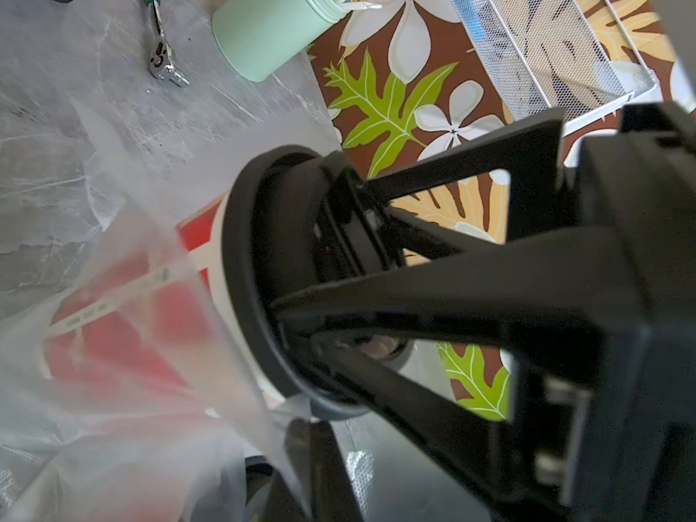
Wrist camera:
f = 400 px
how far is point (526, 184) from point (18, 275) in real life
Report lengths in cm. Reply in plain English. In the real scene, point (18, 275) and point (526, 184) are separated by 31.0 cm, point to point.
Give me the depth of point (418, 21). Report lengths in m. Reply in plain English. Relative to the camera, point (418, 21) sits at a depth of 0.660 m.
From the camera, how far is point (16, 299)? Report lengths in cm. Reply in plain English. Point (16, 299) is at a depth of 25.2 cm.
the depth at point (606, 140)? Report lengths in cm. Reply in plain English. The z-distance from the camera to point (606, 140) is 10.6 cm.
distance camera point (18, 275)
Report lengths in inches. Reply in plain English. From where the picture was taken, point (18, 275) is about 10.1 in away.
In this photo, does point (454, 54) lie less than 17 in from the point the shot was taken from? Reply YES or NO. NO
